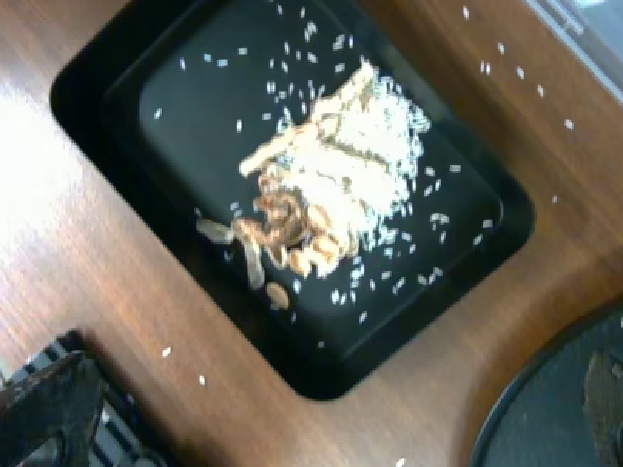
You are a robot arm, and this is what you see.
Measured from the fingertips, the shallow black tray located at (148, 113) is 30 centimetres away.
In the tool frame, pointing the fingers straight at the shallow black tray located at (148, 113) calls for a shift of 14 centimetres left and 3 centimetres down.
